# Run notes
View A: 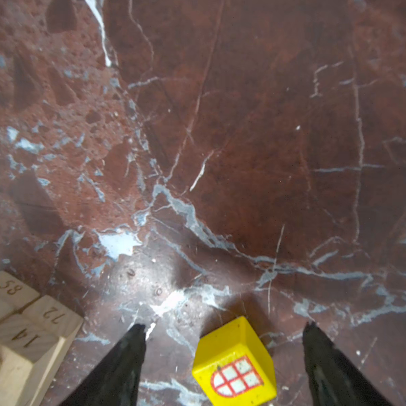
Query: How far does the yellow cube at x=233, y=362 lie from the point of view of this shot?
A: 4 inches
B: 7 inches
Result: A: 4 inches
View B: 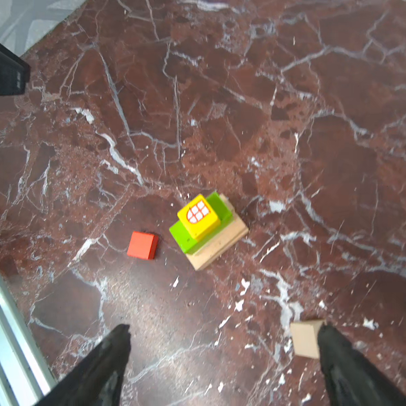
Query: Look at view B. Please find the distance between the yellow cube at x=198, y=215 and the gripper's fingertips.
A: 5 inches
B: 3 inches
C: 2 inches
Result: A: 5 inches
